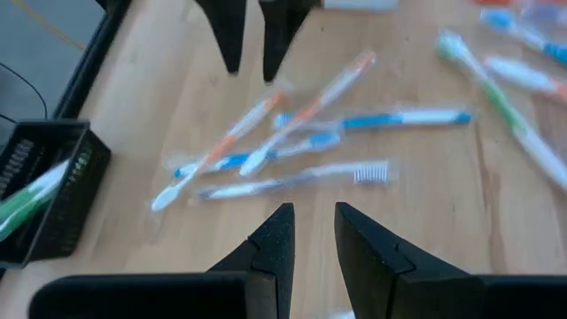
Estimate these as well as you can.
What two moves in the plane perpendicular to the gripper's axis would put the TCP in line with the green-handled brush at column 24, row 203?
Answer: 29.0 centimeters left and 8.9 centimeters down
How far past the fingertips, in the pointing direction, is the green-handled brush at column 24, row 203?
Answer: roughly 17.3 centimeters
